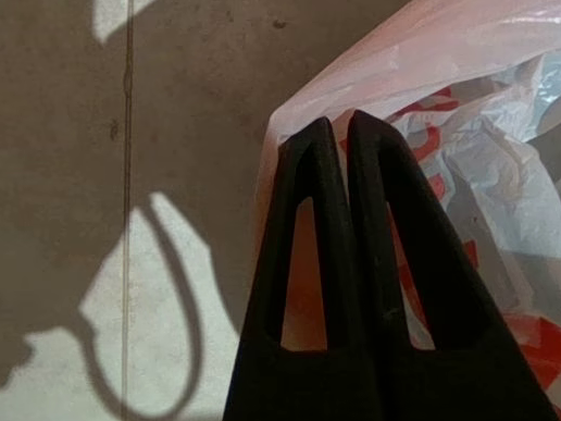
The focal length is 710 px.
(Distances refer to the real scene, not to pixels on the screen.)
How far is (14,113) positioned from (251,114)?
12.0 cm

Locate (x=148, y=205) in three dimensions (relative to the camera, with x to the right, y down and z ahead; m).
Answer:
(-0.070, -0.003, 0.374)

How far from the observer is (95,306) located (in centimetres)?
38.1

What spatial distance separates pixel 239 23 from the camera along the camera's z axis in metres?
0.361

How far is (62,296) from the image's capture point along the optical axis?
377 mm

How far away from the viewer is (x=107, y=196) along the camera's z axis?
14.54 inches

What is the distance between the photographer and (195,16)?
1.168 feet

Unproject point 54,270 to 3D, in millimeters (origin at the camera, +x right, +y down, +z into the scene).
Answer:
(-118, 31, 373)

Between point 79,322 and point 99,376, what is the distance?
0.107ft

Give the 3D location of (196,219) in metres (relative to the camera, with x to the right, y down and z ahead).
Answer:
(-0.045, 0.004, 0.379)

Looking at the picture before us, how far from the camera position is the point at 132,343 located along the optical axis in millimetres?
388

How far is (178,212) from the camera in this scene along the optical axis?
1.237 feet

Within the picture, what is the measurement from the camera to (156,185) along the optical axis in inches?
14.65

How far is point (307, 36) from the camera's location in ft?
1.205
